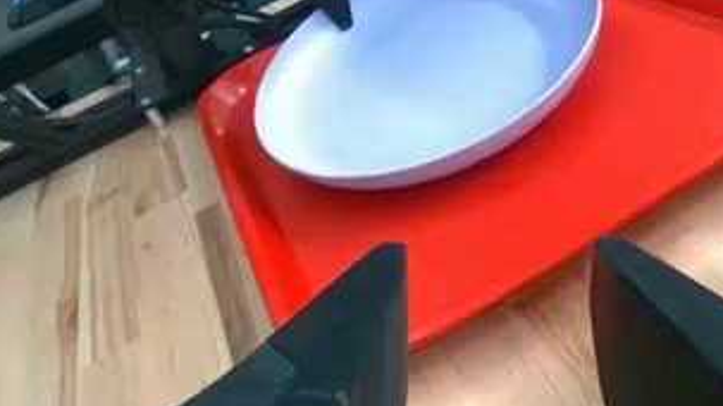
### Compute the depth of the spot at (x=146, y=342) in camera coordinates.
18.1 inches

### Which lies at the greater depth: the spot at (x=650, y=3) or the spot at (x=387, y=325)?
The spot at (x=650, y=3)

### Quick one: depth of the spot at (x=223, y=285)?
18.7 inches

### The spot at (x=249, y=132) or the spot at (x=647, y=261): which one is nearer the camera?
The spot at (x=647, y=261)

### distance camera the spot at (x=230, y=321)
17.5 inches

